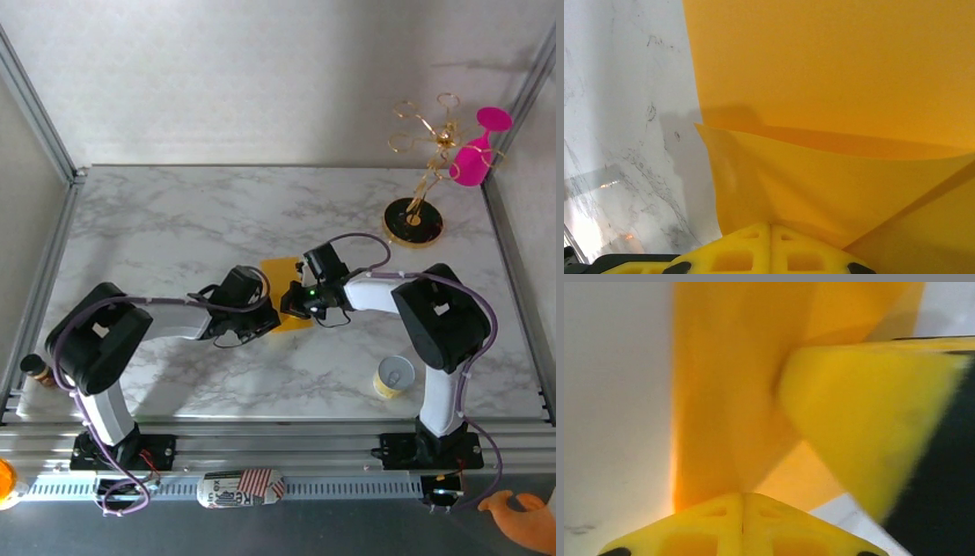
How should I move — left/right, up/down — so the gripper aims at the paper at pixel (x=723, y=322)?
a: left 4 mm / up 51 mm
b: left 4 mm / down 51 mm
a
